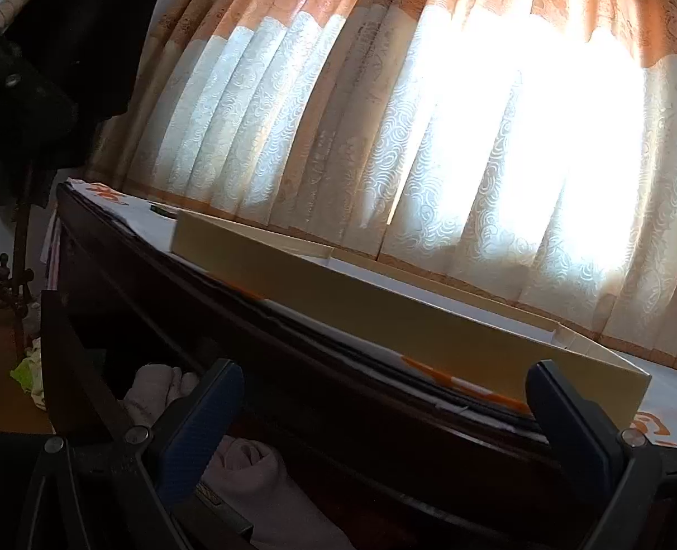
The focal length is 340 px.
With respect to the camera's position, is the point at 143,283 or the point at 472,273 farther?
the point at 472,273

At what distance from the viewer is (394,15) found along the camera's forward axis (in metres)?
0.72

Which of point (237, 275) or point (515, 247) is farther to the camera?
point (515, 247)

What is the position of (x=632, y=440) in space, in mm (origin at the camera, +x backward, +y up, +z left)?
(-52, -41, -68)

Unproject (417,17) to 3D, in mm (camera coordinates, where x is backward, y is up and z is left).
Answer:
(-710, 690, -188)

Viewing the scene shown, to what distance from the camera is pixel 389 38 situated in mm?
723

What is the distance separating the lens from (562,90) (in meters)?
0.54

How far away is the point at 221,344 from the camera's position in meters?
0.17

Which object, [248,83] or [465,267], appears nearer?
[465,267]

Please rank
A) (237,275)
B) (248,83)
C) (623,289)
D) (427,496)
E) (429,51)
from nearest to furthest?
(427,496) → (237,275) → (623,289) → (429,51) → (248,83)

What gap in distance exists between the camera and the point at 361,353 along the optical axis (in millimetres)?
137

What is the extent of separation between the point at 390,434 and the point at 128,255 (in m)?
0.22

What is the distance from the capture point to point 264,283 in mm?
169

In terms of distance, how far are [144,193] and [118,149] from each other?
359 millimetres

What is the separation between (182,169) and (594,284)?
47.11 inches

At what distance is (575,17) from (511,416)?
95.4 centimetres

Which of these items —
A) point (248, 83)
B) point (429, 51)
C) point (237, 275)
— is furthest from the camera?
point (248, 83)

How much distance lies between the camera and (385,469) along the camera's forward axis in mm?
127

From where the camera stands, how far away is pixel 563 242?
554 mm

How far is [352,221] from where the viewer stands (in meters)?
0.79

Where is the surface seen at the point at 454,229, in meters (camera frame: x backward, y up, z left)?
(-0.672, 0.094, -0.238)

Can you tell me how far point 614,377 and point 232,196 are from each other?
3.186 ft

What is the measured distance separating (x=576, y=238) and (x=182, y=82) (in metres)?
1.46
